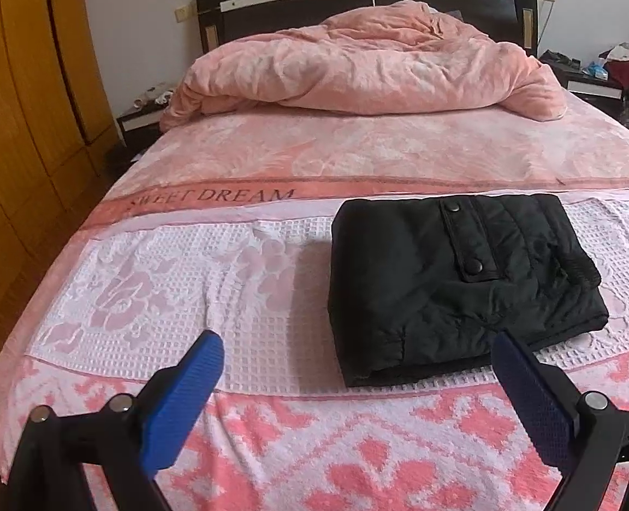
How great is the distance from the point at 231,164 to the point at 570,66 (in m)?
2.04

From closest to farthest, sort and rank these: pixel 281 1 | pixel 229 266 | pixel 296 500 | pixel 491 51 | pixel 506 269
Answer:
pixel 296 500 → pixel 506 269 → pixel 229 266 → pixel 491 51 → pixel 281 1

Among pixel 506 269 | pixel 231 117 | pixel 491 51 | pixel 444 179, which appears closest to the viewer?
pixel 506 269

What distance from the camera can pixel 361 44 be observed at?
3.549ft

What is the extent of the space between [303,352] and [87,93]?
2.30 m

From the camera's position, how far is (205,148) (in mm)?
897

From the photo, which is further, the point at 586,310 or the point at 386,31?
the point at 386,31

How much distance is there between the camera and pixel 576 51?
1352 mm

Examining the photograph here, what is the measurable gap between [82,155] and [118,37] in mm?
824

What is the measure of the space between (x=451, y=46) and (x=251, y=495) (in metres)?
1.26

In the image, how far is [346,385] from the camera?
1.021ft

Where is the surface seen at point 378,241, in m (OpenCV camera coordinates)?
(0.071, -0.015, 0.369)

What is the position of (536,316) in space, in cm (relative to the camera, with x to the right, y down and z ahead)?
(21.9, 6.5, 27.8)

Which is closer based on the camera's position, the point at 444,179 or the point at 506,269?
the point at 506,269

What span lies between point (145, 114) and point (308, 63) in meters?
1.16

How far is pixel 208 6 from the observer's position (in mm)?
1479

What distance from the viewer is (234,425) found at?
1.047 ft

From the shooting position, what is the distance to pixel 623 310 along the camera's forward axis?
30.6 centimetres

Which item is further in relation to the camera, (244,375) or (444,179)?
(444,179)

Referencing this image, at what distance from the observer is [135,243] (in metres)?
0.59

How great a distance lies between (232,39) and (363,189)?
5.222ft

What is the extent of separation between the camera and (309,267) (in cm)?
48.2

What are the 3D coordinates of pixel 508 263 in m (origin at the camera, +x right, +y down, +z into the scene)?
(0.212, 0.012, 0.325)
